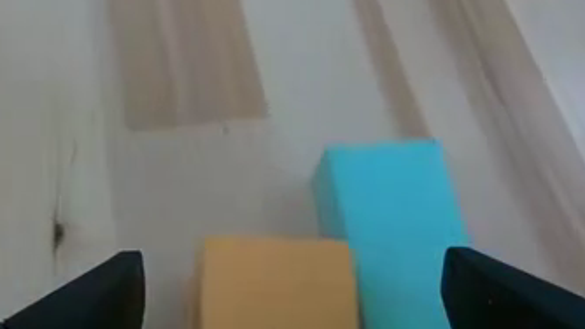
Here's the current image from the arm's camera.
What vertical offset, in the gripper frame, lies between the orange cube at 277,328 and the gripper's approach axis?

Should be 0.1 inches down.

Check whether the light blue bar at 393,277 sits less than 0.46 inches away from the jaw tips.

no

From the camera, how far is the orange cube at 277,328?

The orange cube at 277,328 sits about 3.8 inches away.

